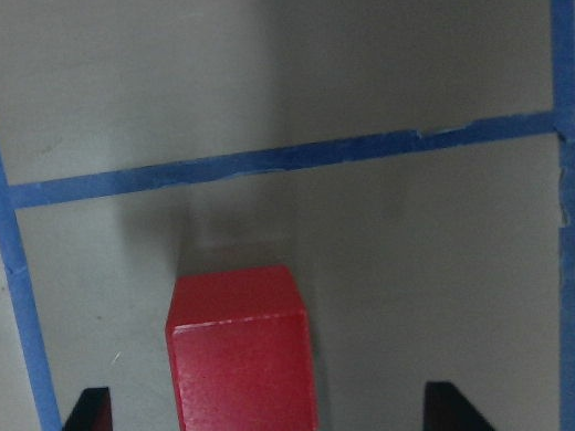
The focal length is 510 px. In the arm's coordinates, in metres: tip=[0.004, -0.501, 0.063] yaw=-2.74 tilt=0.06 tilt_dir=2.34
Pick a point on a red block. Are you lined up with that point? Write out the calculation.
Red block: pixel (243, 359)
Where the gripper would land: (258, 367)
Gap right in the picture ≈ -0.005 m
Gap up in the picture ≈ 0.003 m
Picture right, in the arm's axes = (cos(yaw), sin(yaw)) = (cos(-2.74), sin(-2.74)) = (-0.920, -0.391)
Picture up, in the arm's axes = (-sin(yaw), cos(yaw)) = (0.391, -0.920)
Move = gap right × picture right + gap up × picture up = -0.005 × (-0.920, -0.391) + 0.003 × (0.391, -0.920) = (0.006, -0.001) m
Goal = tip + move = (0.004, -0.501) + (0.006, -0.001) = (0.010, -0.502) m
Length of the move = √(0.006² + (-0.001)²) = 0.006 m
Lined up (within 0.02 m)? 0.006 < 0.02, so yes
